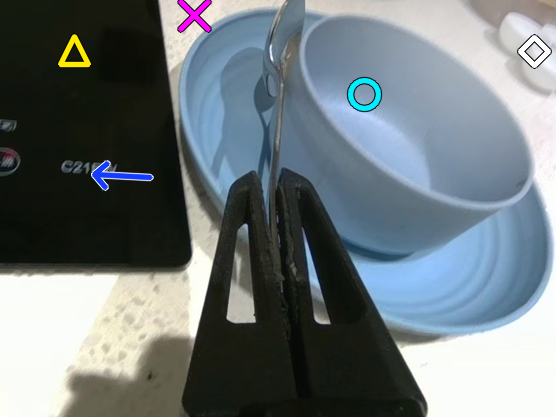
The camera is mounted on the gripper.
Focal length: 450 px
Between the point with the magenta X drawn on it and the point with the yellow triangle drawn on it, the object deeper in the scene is the point with the magenta X drawn on it.
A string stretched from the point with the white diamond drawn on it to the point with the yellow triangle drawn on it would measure 36.5 cm.
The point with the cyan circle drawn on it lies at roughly 25.8 cm from the camera.
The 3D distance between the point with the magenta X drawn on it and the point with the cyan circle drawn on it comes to 11.6 cm.
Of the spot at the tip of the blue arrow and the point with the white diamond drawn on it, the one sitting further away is the point with the white diamond drawn on it.
